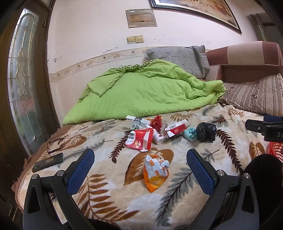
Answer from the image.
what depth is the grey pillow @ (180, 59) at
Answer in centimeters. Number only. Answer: 89.2
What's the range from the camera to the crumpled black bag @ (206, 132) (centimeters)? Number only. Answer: 28.9
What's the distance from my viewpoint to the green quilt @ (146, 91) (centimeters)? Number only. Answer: 75.1
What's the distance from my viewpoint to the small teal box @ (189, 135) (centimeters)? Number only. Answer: 35.0
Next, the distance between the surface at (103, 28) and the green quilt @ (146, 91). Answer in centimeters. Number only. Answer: 91.3
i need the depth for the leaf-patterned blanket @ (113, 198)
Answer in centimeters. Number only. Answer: 17.6
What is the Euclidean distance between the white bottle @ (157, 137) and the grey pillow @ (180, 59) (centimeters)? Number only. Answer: 88.9
